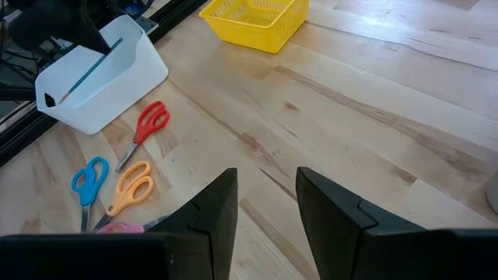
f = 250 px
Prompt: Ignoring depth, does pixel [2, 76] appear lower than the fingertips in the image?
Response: no

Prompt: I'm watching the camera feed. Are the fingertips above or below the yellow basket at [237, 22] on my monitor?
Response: below

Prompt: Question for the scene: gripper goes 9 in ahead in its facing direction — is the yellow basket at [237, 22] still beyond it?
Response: yes

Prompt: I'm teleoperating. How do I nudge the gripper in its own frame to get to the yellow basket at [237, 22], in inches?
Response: left: 1.0 in, then up: 3.3 in, then forward: 12.1 in

